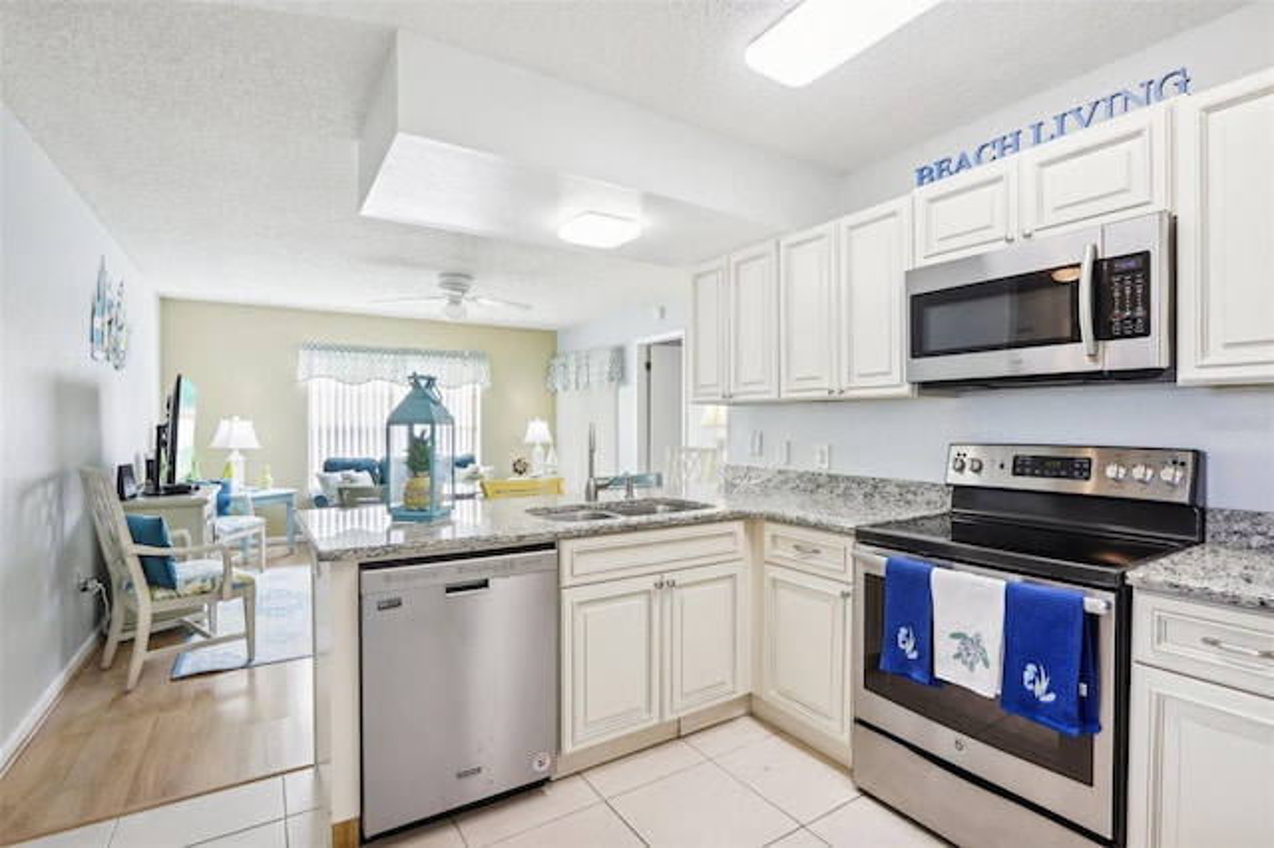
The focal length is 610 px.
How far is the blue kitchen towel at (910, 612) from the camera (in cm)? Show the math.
Edge pixels: (908, 557), (908, 679)
Physical size ~ 36.1 cm
Size in pixels = 679 - 557 = 122 px
Distance = focal length * physical size / size in pixels = 610 * 36.1 / 122 = 180.5 cm
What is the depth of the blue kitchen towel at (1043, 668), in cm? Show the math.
Edge pixels: (1056, 586), (1049, 728)
Physical size ~ 34.8 cm
Size in pixels = sqrt((1056 - 1049)**2 + (728 - 586)**2) = 142 px
Distance = focal length * physical size / size in pixels = 610 * 34.8 / 142 = 149.5 cm
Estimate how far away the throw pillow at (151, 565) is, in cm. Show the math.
Edge pixels: (142, 514), (169, 590)
Physical size ~ 39.4 cm
Size in pixels = sqrt((169 - 142)**2 + (590 - 514)**2) = 81 px
Distance = focal length * physical size / size in pixels = 610 * 39.4 / 81 = 296.7 cm
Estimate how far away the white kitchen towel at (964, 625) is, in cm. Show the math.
Edge pixels: (971, 572), (966, 689)
Physical size ~ 31.9 cm
Size in pixels = sqrt((971 - 966)**2 + (689 - 572)**2) = 117 px
Distance = focal length * physical size / size in pixels = 610 * 31.9 / 117 = 166.3 cm
